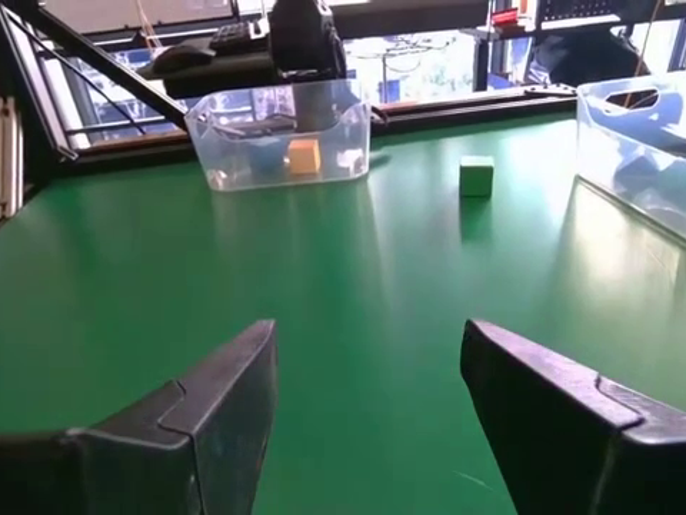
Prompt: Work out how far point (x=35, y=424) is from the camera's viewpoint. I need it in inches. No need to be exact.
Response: Approx. 10 inches

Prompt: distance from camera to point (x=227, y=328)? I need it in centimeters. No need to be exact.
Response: Approx. 31 centimeters

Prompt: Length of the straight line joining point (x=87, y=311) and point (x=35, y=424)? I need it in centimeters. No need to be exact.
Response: Approx. 11 centimeters

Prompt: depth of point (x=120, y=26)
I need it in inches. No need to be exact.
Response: Approx. 102 inches

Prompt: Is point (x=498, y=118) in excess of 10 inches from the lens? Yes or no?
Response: Yes

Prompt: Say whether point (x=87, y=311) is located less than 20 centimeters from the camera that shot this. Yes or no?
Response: No

